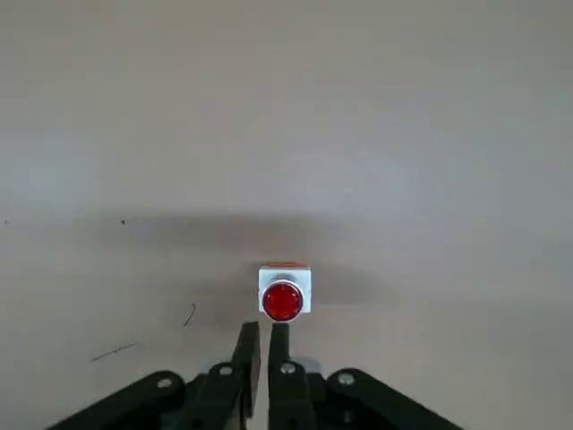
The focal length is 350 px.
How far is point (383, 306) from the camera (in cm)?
29.0
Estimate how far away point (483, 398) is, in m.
0.287
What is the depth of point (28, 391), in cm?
30.1
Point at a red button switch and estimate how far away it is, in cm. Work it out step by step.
Position in the image: (283, 297)
Opposite edges: (269, 315), (296, 287)
Size in the image = √((296 − 269)² + (315 − 287)²) = 39 px
True size ≈ 2.4 cm
Depth = focal length × true size / size in the image = 350 × 2.4 / 39 = 21.5 cm
